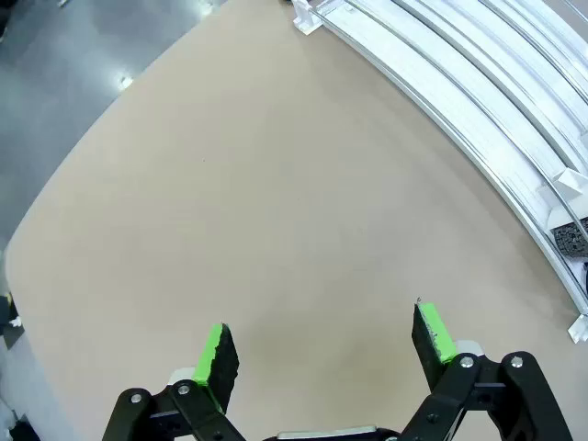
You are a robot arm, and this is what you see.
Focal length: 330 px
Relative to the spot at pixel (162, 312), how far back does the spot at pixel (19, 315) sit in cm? About 4.9 centimeters further away.
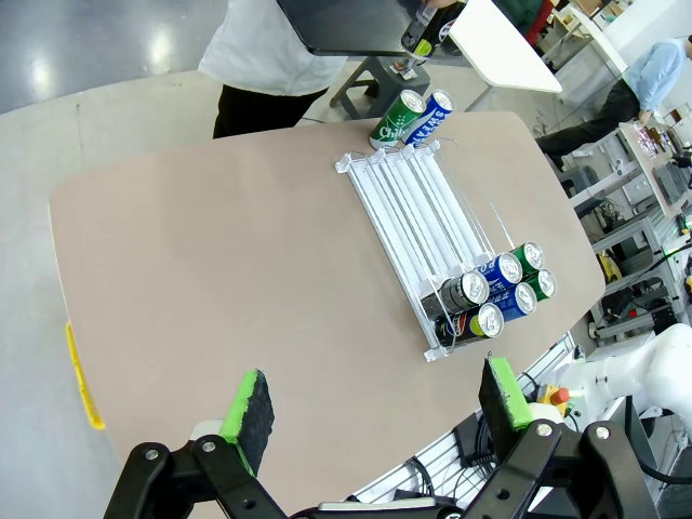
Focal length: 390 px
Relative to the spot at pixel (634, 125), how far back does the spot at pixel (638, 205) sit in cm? About 108.7 centimeters further away.
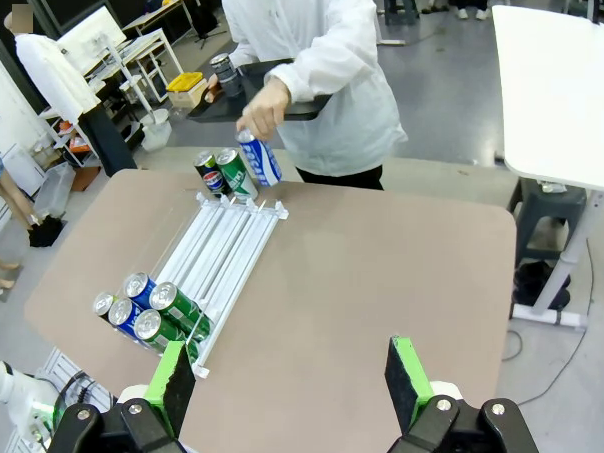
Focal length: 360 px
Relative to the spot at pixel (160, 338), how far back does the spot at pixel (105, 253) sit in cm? About 35.8 centimeters further away.
